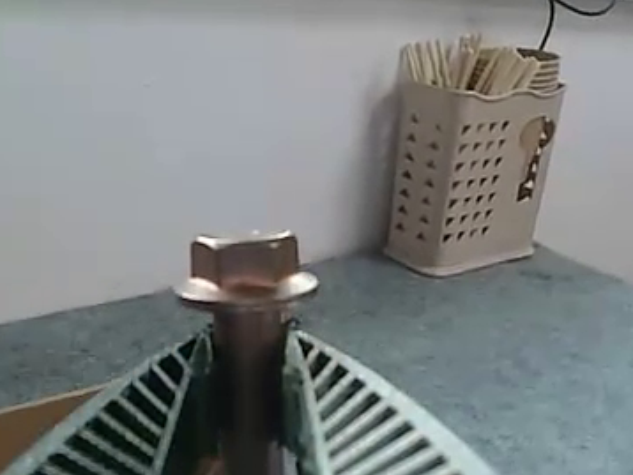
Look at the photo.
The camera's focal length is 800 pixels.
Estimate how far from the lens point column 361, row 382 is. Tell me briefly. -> That's 0.100 m.
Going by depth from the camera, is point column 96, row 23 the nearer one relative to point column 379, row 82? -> Yes.
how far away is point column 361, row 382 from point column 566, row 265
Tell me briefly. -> 0.662 m
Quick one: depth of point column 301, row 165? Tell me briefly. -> Its depth is about 0.616 m.
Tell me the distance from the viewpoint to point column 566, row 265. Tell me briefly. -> 0.725 m or so.
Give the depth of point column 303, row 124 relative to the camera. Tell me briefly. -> Looks like 0.603 m.
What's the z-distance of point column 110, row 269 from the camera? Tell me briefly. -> Point column 110, row 269 sits about 0.537 m away.
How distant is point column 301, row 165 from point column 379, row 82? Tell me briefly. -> roughly 0.094 m
